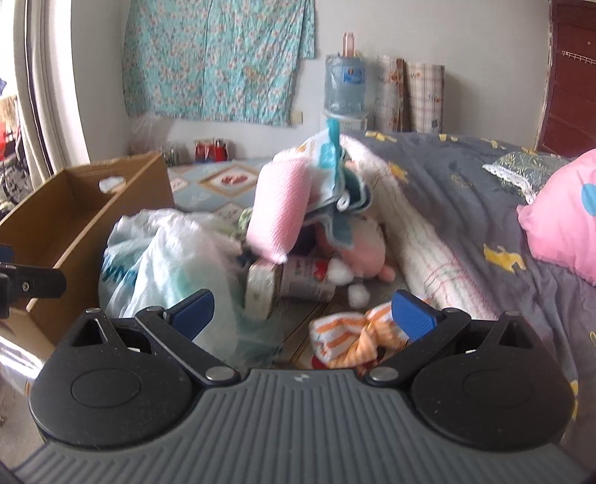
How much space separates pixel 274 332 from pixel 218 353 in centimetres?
6.6

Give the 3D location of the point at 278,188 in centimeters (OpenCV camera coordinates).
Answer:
(-2.4, -4.1, 27.3)

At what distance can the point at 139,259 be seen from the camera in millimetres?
235

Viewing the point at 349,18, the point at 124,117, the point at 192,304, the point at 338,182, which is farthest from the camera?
the point at 124,117

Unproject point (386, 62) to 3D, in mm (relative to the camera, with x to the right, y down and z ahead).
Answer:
(530, -1064, 1479)

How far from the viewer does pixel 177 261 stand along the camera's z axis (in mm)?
218

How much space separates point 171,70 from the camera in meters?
1.60

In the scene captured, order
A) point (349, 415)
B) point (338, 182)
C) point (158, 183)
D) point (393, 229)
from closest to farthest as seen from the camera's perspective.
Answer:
point (349, 415)
point (338, 182)
point (393, 229)
point (158, 183)

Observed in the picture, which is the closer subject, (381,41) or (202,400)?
(202,400)

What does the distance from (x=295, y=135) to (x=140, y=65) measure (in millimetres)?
1326

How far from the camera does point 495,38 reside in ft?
4.58

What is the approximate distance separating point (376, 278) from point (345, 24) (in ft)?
5.88

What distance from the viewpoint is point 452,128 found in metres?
1.84

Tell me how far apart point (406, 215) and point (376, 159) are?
0.17 metres

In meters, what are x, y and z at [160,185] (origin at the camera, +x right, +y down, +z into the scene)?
(-0.248, -0.079, 0.438)

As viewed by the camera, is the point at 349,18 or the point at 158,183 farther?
the point at 349,18

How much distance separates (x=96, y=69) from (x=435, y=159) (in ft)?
6.45

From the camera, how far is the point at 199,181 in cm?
59.9

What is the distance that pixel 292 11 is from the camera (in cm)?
138.6

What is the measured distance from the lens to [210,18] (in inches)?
56.11

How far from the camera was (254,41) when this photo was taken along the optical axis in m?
1.55

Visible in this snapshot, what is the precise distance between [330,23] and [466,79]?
3.576 ft
